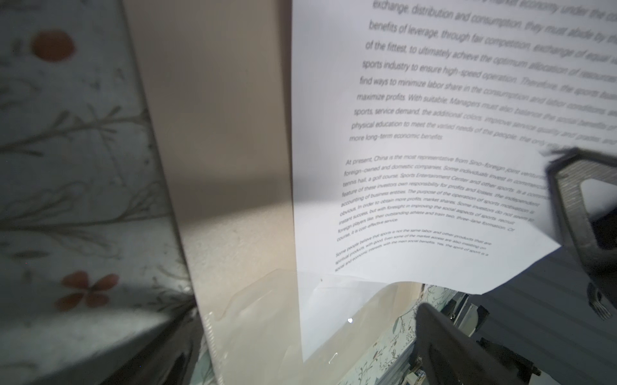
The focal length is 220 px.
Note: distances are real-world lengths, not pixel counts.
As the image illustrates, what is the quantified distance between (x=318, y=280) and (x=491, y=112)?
0.134 m

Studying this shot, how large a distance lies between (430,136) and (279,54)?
0.303ft

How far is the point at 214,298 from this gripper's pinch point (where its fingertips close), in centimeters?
4.2

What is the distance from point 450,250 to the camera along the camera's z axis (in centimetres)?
18.2

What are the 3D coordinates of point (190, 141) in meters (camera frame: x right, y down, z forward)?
(-0.040, -0.016, 0.073)

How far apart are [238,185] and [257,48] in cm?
4.8

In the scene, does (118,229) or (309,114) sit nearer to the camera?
(118,229)

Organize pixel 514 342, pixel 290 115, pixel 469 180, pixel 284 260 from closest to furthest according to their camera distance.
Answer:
pixel 290 115 < pixel 284 260 < pixel 469 180 < pixel 514 342

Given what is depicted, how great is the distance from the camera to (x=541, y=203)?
0.143m

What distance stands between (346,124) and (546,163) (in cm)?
12.4

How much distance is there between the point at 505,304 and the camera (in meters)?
0.619

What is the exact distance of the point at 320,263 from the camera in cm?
13.7

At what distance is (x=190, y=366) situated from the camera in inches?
3.31

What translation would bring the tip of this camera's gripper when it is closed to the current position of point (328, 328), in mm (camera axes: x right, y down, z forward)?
(16, 48, 75)

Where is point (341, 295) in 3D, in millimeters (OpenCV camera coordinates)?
(25, 74, 165)

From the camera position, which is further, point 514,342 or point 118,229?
point 514,342

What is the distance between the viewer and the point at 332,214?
0.129 metres

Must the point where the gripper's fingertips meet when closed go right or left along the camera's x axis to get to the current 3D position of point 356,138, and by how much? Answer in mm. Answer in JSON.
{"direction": "right", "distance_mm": 26}

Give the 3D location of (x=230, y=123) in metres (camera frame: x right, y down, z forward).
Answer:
(-0.029, -0.024, 0.079)

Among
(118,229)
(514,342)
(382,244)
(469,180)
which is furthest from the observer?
(514,342)

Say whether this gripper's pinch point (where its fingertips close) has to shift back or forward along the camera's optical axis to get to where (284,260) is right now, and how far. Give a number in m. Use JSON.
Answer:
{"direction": "forward", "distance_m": 0.023}

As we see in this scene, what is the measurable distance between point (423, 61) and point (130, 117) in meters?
0.117

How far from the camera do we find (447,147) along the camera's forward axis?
129 mm

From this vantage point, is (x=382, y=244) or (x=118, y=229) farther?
(x=382, y=244)

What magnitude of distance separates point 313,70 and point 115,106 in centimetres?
6.8

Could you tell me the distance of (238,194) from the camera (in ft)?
0.293

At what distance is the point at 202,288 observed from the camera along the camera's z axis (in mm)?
91
